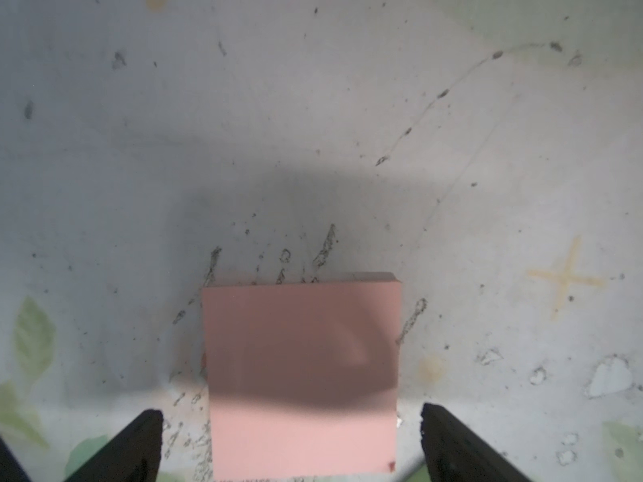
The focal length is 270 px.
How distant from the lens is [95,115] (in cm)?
8.8

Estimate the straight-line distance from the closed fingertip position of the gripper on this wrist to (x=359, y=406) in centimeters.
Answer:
2.6

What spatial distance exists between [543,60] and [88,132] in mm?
161

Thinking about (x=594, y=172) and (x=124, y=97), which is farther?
(x=594, y=172)

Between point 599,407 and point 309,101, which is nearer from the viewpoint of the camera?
point 309,101

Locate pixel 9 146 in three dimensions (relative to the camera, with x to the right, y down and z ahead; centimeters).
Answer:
(-10.8, -3.1, 8.4)

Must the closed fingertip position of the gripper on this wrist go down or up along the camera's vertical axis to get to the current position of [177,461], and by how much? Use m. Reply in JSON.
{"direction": "down", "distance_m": 0.030}

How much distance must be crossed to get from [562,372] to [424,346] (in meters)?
0.061

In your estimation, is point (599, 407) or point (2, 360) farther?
point (599, 407)

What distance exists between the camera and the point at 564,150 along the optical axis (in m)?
0.113

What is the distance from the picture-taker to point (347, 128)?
0.101 metres

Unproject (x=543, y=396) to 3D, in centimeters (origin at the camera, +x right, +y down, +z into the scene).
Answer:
(9.3, 6.2, 12.2)

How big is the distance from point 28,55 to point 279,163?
0.292 ft

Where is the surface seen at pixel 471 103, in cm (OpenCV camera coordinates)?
(5.3, -4.6, 10.7)

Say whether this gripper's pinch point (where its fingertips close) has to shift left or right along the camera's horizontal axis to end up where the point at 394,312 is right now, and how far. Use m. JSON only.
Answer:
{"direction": "right", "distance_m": 0.037}

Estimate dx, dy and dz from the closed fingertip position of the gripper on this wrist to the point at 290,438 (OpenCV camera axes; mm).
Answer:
(-1, 13, 6)

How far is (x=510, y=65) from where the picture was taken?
108mm

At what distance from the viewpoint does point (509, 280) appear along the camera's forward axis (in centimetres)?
11.5

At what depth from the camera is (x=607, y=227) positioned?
11.8 cm

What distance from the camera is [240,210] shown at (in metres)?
0.097

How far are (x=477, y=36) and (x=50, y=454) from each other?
220 millimetres

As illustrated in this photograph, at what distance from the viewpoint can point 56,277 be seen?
3.50 inches

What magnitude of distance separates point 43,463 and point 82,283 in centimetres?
7.5

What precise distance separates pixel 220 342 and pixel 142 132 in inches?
2.93

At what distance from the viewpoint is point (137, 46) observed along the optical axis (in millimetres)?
88
